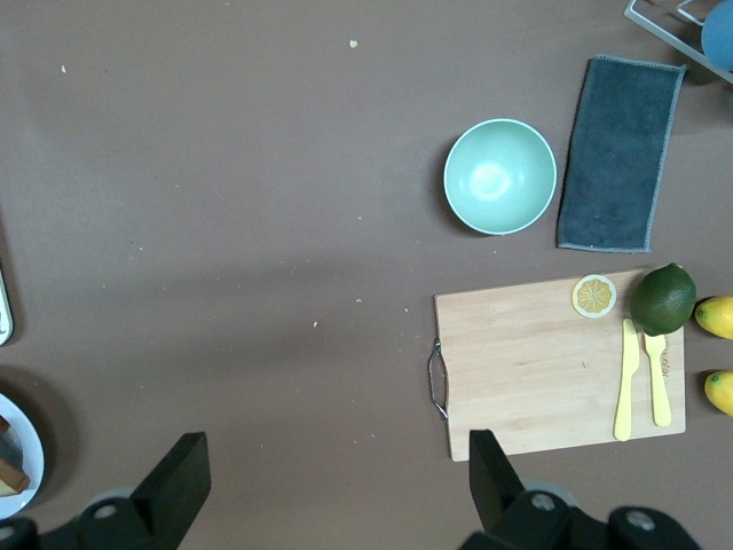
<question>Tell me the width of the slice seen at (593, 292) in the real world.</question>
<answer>2.3 in wide.</answer>
